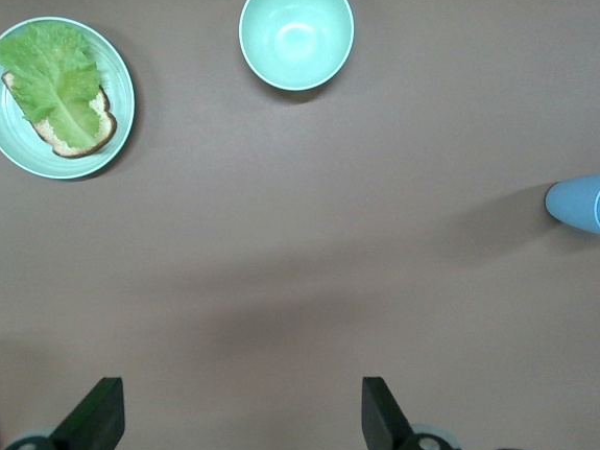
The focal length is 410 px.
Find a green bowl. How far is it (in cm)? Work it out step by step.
Location: (297, 22)
Opposite edges: (239, 34), (353, 34)
Span in pixels = 353 - 239 = 114 px
Actual span ≈ 13.7 cm
Depth = focal length · actual span / span in pixels = 410 · 13.7 / 114 = 49.3 cm
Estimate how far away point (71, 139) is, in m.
0.509
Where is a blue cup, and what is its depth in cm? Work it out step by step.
Location: (571, 202)
Opposite edges: (572, 178), (572, 226)
Span in pixels = 226 - 178 = 48 px
Actual span ≈ 6.3 cm
Depth = focal length · actual span / span in pixels = 410 · 6.3 / 48 = 53.8 cm
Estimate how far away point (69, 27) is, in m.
0.506
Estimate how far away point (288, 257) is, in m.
0.568
